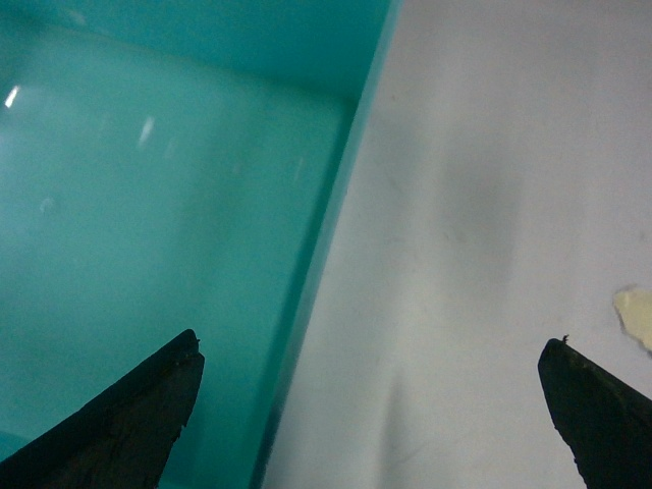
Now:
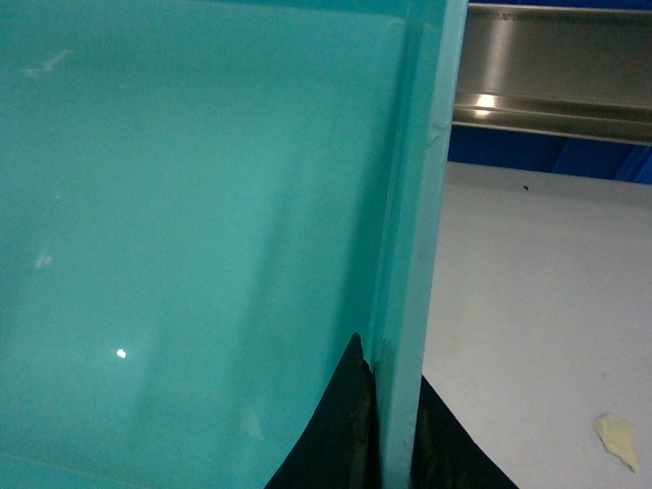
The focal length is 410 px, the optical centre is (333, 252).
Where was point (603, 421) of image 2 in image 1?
[627, 294]
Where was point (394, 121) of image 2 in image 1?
out of view
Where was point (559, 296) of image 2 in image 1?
[601, 126]
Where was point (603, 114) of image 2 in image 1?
out of view
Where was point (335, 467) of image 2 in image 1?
on the gripper
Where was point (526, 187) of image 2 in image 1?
out of view
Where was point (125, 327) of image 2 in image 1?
out of view
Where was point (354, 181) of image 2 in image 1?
out of view
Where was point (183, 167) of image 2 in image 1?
out of view
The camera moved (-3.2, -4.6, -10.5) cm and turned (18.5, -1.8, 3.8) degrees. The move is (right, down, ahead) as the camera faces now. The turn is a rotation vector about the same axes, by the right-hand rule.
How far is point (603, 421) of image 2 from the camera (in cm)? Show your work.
Match in image 1: (627, 294)
Lens distortion: small
Corrected for the turn = (627, 294) rotated by (-18.5, 1.8, -3.8) degrees = (680, 417)
Shift in x = 680 - 603 = 77 px
Pixels from centre = 680 - 333 = 347 px
Depth = (focal length * move right - pixels from centre * move ahead) / shift = (410 * (-3.2) - 347 * (-10.5)) / 77 = (-1312 - (-3643.5)) / 77 = 2331.5 / 77 = 30.3 cm
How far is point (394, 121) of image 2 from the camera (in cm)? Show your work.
Match in image 1: out of view, so can't triangulate
Estimated depth: about 18.4 cm
